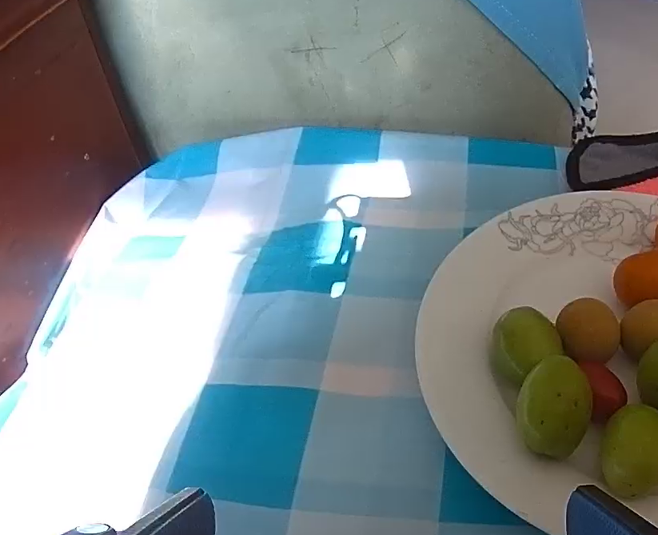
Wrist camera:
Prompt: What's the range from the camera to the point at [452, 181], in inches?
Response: about 13.7 inches

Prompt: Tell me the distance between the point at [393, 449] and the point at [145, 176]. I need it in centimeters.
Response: about 27.3 centimeters

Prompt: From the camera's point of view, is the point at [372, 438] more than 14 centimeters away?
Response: yes

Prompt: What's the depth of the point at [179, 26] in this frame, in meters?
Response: about 0.375 meters

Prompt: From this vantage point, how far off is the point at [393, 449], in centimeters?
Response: about 22.6 centimeters

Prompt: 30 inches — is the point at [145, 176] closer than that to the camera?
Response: yes

